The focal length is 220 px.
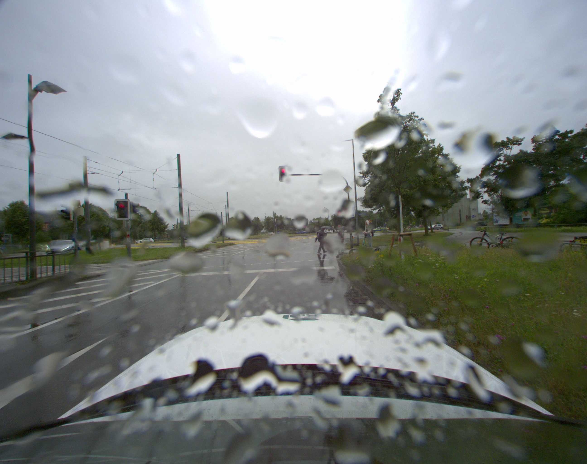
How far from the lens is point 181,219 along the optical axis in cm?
1985

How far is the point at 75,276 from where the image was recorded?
7932 millimetres

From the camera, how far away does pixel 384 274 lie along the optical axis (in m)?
4.98

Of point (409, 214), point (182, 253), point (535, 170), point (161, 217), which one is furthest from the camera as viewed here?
point (161, 217)

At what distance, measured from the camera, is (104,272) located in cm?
880

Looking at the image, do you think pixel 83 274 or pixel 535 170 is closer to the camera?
pixel 83 274

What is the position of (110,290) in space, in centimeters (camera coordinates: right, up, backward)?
(-506, -160, -594)

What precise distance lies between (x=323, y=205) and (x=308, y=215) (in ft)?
13.2

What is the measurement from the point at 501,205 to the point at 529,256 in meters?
43.7

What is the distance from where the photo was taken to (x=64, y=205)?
10.5 meters

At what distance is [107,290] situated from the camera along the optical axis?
19.9 feet

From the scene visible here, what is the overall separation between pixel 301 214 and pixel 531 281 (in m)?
47.7

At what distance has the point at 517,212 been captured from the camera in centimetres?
3701

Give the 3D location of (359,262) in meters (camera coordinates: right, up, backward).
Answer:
(1.92, -0.96, -6.82)

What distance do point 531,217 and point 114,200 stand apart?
5404 cm

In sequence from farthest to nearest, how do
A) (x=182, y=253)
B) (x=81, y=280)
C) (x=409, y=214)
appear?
(x=409, y=214), (x=182, y=253), (x=81, y=280)

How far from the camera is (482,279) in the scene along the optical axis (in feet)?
12.9

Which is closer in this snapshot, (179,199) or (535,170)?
(179,199)

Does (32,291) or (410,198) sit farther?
(410,198)

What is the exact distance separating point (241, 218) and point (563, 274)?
3760cm

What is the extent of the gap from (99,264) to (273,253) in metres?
16.1

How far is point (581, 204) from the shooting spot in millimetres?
27785

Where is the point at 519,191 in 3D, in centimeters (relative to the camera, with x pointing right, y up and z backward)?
(3727, 653, -3688)
